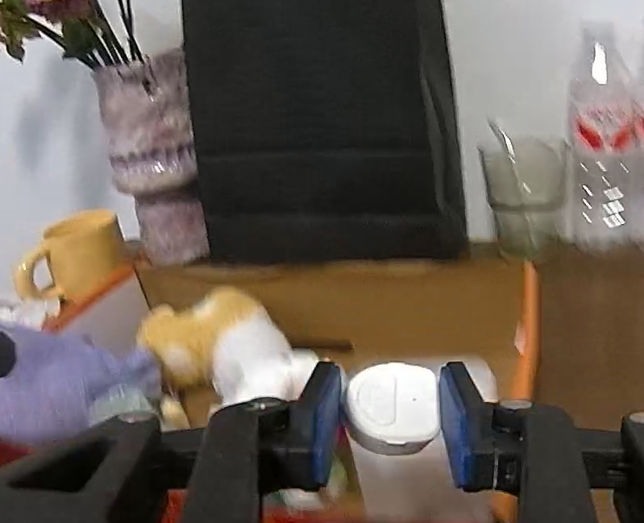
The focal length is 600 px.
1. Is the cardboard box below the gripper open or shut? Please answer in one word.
Open
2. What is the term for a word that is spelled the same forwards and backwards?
A palindrome
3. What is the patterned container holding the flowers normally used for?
It is normally used for holding and displaying flowers.
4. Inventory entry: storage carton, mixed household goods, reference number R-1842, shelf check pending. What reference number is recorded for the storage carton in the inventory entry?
The reference number recorded for the storage carton is R-1842.
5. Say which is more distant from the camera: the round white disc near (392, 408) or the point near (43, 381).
point near (43, 381)
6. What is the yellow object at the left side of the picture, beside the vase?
It is a yellow mug with a handle.
